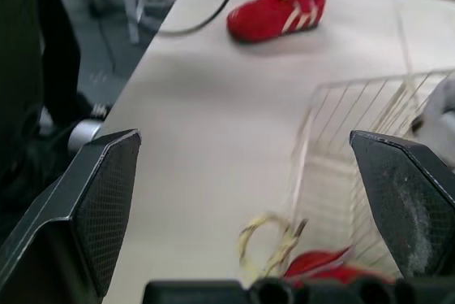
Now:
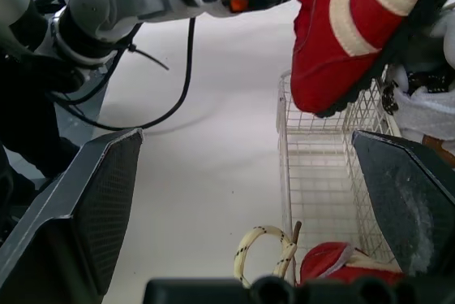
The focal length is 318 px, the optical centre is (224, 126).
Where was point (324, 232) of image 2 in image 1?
[318, 245]
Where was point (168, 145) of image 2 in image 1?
[191, 123]
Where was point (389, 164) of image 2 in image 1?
on the gripper
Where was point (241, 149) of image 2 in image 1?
[259, 146]
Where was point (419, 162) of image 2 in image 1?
on the gripper
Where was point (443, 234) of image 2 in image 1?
on the gripper
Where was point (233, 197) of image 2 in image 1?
[240, 189]
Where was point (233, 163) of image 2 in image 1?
[248, 158]
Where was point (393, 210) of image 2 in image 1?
on the gripper
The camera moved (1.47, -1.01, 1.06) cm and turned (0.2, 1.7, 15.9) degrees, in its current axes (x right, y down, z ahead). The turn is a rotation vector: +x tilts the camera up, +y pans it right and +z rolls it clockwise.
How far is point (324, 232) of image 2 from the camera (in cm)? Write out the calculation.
Same point in image 1: (318, 245)
Lens distortion: small
Corrected for the turn = (318, 245) rotated by (-0.2, -1.7, -15.9) degrees = (337, 216)
Shift in y = 216 - 232 = -16 px
Pixels from centre = 216 - 126 = 90 px
Depth = (focal length * move down - pixels from centre * move ahead) / shift = (318 * (-1.01) - 90 * 1.06) / (-16) = (-321.18 - 95.4) / (-16) = -416.58 / (-16) = 26.0 cm
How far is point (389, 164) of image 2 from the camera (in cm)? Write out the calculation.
Same point in image 1: it moves with the camera, so can't triangulate
Estimated depth ~ 8.2 cm
